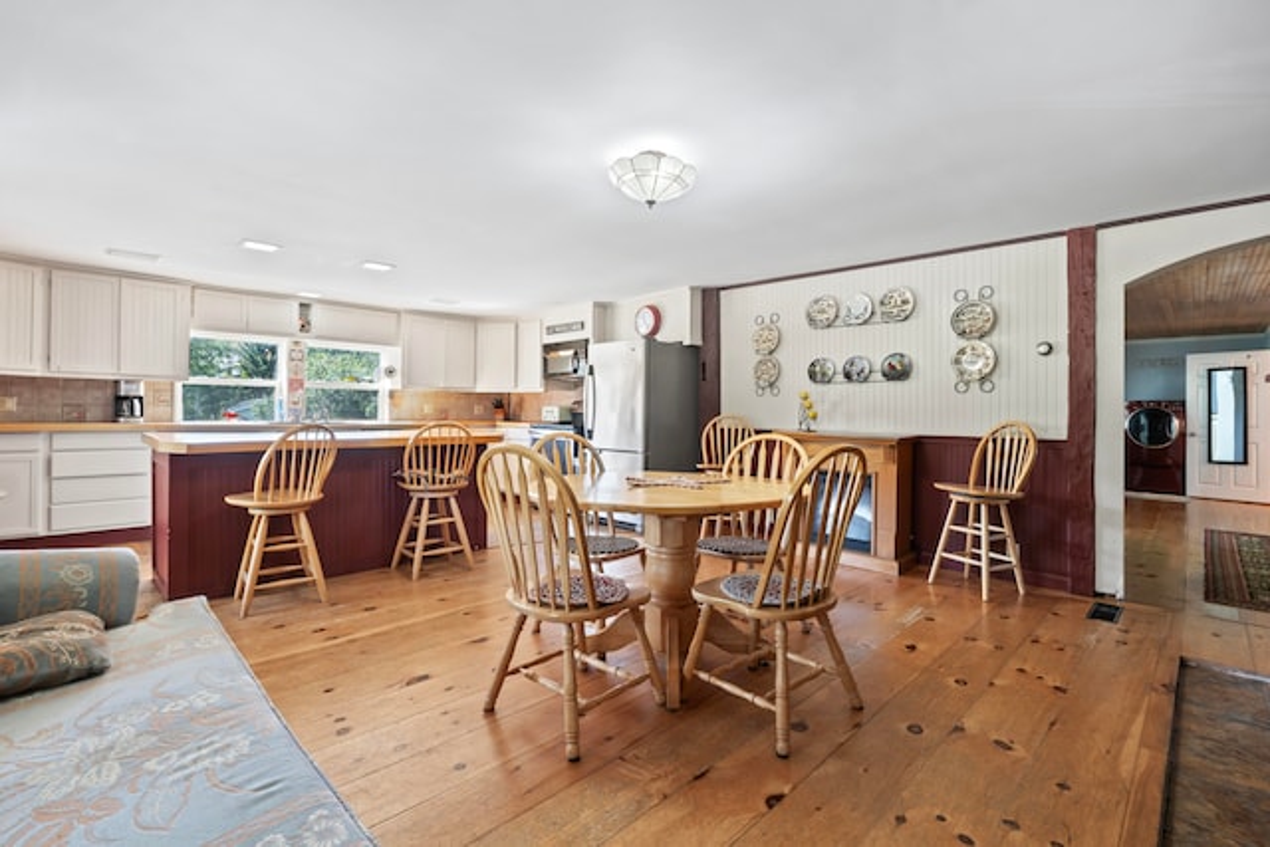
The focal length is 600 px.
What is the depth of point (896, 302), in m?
4.281
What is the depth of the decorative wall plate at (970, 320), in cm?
393.0
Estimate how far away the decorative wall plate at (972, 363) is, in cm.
394.3
